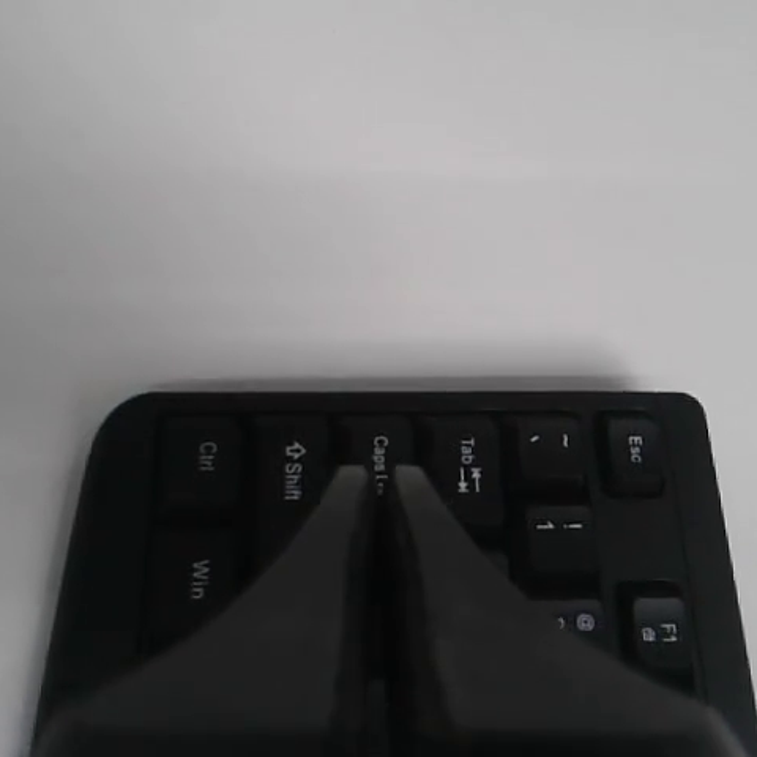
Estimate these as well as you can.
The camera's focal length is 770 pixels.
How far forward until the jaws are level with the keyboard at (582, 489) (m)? 0.05 m
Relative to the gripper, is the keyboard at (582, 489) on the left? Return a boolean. false
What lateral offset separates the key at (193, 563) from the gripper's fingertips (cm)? left 4 cm
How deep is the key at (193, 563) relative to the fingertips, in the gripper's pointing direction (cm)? 3 cm
